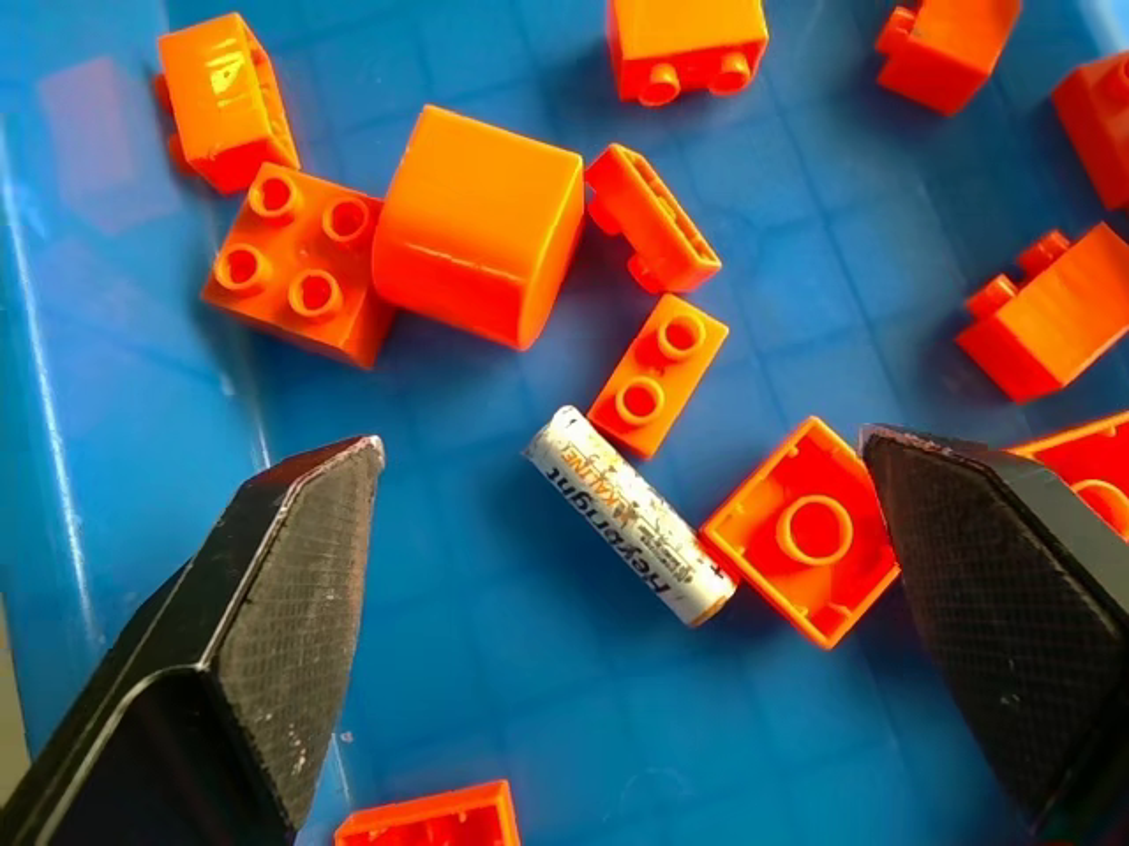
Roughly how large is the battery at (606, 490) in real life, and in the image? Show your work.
Physical size ≈ 4.6 cm
Edge pixels: (544, 425), (719, 609)
Size in the image = √((719 − 544)² + (609 − 425)²) = 254 px
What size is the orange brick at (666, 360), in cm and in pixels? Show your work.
Physical size ≈ 3.0 cm
Edge pixels: (616, 440), (699, 310)
Size in the image = √((699 − 616)² + (440 − 310)²) = 154 px
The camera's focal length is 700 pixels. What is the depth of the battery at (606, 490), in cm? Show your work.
Distance = focal length × physical size ÷ size in the image = 700 × 4.6 ÷ 254 = 12.7 cm
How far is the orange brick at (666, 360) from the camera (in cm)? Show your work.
Distance = focal length × physical size ÷ size in the image = 700 × 3.0 ÷ 154 = 13.6 cm
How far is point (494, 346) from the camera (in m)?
0.146
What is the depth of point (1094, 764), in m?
0.061
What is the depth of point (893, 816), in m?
0.129
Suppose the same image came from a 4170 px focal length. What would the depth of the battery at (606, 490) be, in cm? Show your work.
Distance = focal length × physical size ÷ size in the image = 4170 × 4.6 ÷ 254 = 75.5 cm
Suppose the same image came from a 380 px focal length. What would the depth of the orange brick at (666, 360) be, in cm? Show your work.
Distance = focal length × physical size ÷ size in the image = 380 × 3.0 ÷ 154 = 7.4 cm
